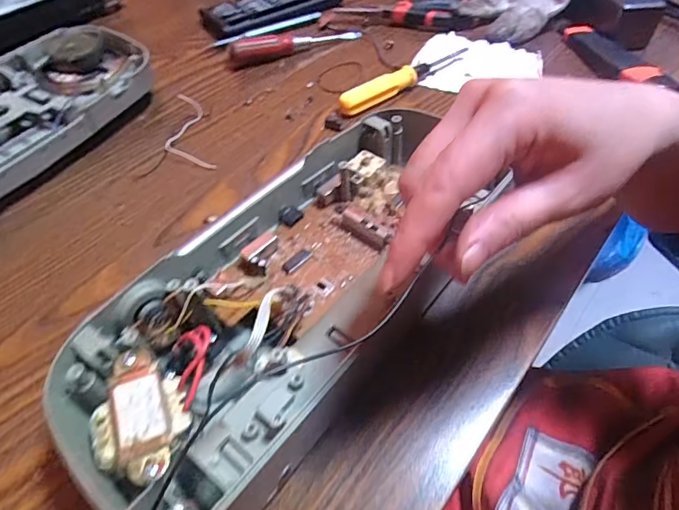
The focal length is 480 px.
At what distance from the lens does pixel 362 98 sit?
422mm

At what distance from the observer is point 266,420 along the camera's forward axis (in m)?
0.225

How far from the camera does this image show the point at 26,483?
10.08 inches

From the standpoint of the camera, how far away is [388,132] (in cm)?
34.2

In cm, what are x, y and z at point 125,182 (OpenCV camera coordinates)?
(-16.4, -5.7, 38.5)

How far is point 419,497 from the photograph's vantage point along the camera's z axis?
23.9 centimetres

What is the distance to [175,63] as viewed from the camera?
19.17 inches

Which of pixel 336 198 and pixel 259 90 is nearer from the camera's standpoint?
pixel 336 198

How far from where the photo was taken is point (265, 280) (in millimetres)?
291

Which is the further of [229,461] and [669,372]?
[669,372]

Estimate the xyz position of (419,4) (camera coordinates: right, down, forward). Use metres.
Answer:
(0.092, -0.290, 0.527)

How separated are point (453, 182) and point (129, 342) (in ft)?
0.588

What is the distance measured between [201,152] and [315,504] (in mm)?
280

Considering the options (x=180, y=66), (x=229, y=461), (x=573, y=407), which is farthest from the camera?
(x=180, y=66)

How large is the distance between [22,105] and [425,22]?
15.50 inches

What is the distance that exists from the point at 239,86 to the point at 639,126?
1.235ft

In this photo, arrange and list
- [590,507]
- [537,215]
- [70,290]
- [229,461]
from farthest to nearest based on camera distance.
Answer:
[590,507] → [70,290] → [229,461] → [537,215]

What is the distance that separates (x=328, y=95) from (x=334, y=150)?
0.143m

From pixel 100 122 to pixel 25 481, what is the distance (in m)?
0.258

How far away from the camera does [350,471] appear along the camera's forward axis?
249mm

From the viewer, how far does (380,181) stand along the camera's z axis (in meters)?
0.337

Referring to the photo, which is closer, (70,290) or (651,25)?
(70,290)

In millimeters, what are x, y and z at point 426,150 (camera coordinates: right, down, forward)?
(33, -39, 175)
